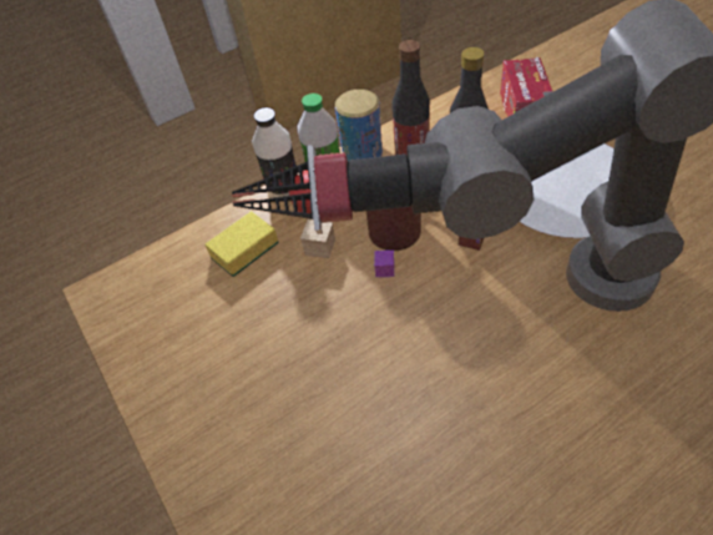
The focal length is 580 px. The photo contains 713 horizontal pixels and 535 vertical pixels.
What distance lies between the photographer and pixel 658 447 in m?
0.679

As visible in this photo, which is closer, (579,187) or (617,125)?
(617,125)

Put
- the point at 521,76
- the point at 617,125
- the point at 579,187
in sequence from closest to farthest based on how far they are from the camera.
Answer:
the point at 617,125, the point at 579,187, the point at 521,76

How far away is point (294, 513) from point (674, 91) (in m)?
0.595

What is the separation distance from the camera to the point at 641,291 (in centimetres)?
78.1

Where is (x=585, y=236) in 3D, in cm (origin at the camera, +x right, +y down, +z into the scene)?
(34.2, -4.6, 86.8)

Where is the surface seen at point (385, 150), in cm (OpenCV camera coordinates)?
(5.4, -21.1, 107.1)

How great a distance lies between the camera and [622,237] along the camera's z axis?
2.336 ft

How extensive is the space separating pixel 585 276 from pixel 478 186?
0.325m

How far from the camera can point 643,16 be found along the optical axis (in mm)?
573

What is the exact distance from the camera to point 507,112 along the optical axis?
1.081 meters

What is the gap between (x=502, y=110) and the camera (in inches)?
43.75

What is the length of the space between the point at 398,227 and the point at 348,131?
21.9 centimetres

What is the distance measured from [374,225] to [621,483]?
48.0cm

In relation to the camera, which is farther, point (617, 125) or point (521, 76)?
point (521, 76)

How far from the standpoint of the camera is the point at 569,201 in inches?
37.07

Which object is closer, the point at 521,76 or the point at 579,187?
the point at 579,187

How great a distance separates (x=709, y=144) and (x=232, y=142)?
178.2cm

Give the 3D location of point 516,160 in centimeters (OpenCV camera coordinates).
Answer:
(15.8, -10.5, 57.8)

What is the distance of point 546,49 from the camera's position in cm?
122.4

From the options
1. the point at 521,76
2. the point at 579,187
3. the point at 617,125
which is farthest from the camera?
the point at 521,76

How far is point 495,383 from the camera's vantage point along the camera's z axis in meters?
0.754

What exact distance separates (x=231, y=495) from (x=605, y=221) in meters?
0.578
